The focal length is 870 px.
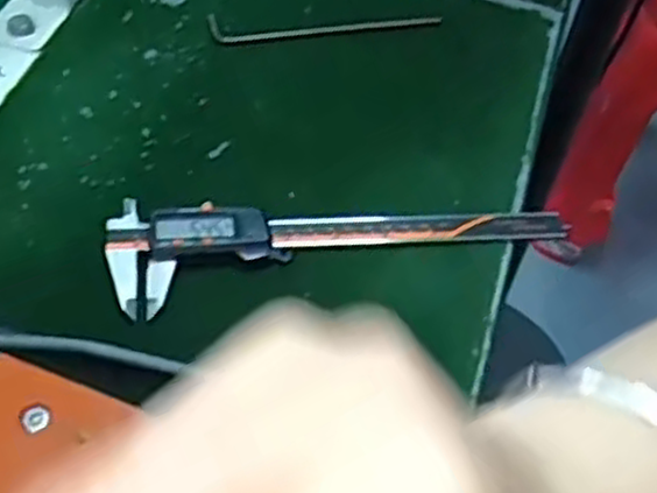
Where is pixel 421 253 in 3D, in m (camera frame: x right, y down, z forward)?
(0.047, 0.004, 0.442)

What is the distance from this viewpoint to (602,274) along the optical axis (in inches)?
53.30

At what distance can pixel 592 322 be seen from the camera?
1368mm

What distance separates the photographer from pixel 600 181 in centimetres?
126.0

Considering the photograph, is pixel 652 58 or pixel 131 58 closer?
pixel 131 58

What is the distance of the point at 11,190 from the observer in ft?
1.501

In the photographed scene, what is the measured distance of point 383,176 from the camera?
0.486 metres

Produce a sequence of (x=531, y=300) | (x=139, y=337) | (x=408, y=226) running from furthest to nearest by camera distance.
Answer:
1. (x=531, y=300)
2. (x=408, y=226)
3. (x=139, y=337)

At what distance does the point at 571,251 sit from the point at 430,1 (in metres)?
0.861

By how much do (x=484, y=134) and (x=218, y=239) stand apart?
17.6 centimetres

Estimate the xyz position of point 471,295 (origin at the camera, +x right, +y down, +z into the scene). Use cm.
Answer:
(7.1, 2.4, 43.6)

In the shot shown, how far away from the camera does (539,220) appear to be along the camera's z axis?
0.463 metres

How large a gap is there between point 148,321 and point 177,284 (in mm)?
23

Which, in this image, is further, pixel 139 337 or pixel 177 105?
pixel 177 105

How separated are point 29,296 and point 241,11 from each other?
9.44 inches

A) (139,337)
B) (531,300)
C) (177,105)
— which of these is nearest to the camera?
(139,337)

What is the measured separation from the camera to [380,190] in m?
0.477

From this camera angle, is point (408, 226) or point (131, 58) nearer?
point (408, 226)

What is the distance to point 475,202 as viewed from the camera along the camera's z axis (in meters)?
0.476

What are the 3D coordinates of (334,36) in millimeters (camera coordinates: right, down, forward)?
(4, -132, 550)

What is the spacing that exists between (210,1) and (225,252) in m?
0.209

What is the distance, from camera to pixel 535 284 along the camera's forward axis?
4.538ft

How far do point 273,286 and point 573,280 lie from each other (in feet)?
3.357
